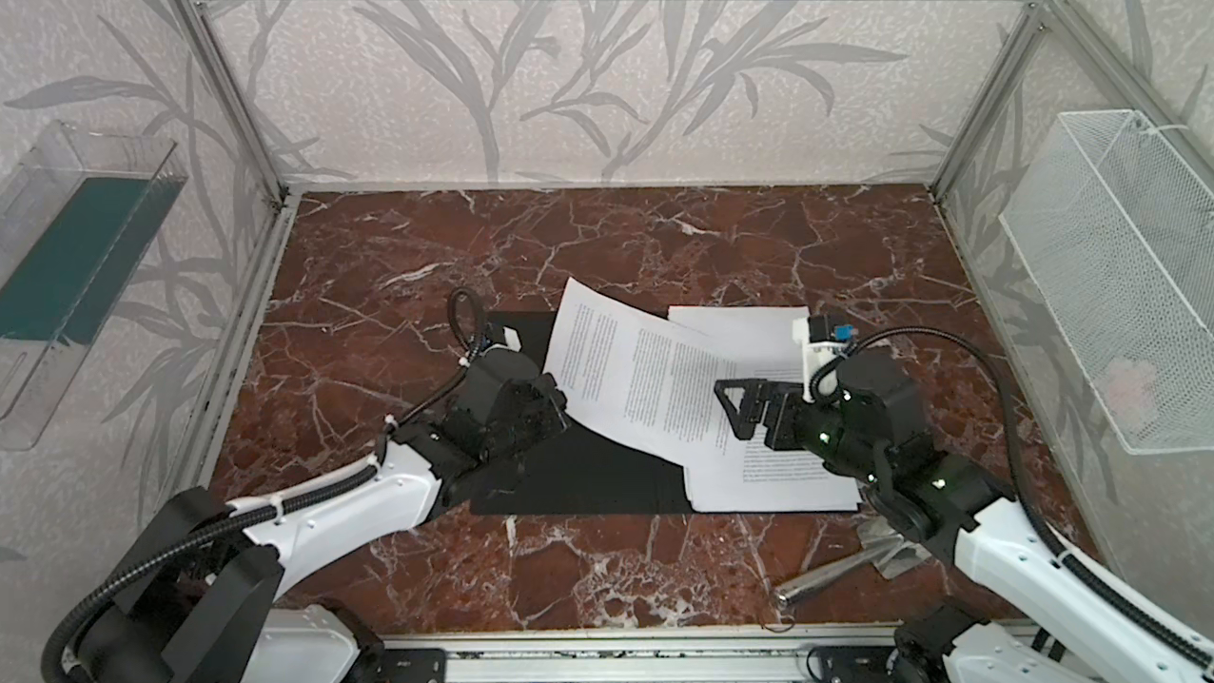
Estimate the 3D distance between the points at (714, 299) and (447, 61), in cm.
55.5
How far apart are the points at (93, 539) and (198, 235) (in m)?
0.426
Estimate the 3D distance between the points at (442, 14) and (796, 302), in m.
0.691
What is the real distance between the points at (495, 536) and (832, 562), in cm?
40.5
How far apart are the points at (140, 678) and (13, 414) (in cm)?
25.8
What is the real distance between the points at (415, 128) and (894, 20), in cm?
77.2
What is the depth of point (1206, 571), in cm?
76.5
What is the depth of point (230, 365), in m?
1.043
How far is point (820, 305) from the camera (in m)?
1.085
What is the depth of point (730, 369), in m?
0.999
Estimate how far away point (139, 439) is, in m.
0.913
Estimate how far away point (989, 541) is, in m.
0.539
